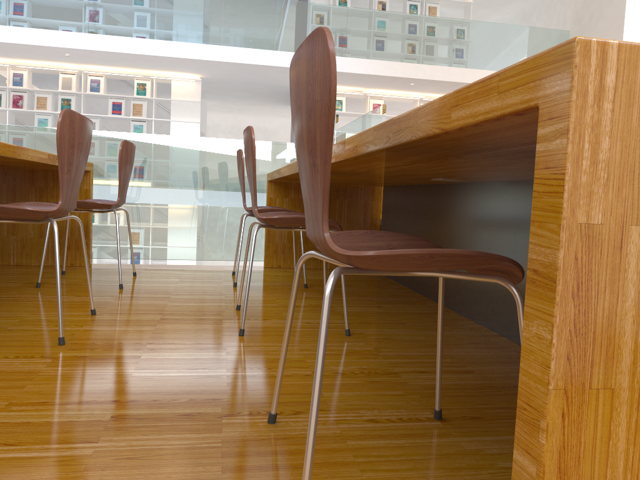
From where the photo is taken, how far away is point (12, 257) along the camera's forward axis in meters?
3.16

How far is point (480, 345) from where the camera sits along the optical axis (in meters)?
1.84

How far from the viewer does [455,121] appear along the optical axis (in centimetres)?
68

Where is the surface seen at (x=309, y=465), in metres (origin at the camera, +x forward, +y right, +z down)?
(0.74, -0.01, 0.30)

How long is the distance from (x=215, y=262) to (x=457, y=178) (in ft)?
38.8

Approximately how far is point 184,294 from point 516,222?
1.46m

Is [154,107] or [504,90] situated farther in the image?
[154,107]

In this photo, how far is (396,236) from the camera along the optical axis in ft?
3.68

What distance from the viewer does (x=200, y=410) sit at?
3.88ft

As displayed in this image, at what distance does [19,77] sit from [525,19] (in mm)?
8865

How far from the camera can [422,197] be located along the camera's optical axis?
9.27ft

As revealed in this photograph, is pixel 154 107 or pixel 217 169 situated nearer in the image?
pixel 217 169

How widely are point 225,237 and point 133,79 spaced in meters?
6.53

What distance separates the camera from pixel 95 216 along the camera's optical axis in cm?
335

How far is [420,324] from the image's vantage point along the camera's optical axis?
2129 millimetres

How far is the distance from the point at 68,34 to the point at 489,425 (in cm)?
803

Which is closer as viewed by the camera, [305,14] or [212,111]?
[305,14]

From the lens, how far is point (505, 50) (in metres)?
8.72

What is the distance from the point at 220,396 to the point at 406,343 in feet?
2.48

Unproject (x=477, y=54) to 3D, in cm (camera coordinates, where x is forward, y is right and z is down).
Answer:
(865, 245, -289)

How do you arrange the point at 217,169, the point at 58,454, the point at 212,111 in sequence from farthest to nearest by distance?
the point at 212,111 → the point at 217,169 → the point at 58,454

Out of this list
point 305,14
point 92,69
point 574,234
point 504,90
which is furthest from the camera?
point 92,69

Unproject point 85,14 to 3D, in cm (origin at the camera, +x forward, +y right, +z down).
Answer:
(763, -322, -311)
